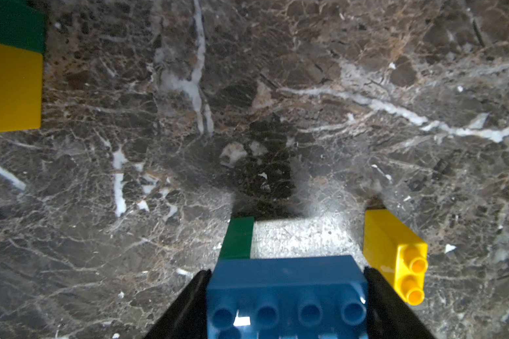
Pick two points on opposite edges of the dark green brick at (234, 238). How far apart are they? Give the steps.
Actual size ~ 1.6 cm
Edges: (224, 237), (252, 241)
Apparent size = sqrt((252 - 224)**2 + (241 - 237)**2) = 28 px
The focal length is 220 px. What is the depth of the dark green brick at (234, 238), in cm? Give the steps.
Depth = focal length * actual size / apparent size = 220 * 1.6 / 28 = 12.6 cm
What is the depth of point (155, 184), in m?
0.134
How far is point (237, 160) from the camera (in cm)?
13.5
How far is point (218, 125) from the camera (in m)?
0.130
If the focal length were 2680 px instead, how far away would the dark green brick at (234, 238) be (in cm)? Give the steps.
Depth = focal length * actual size / apparent size = 2680 * 1.6 / 28 = 153.1 cm
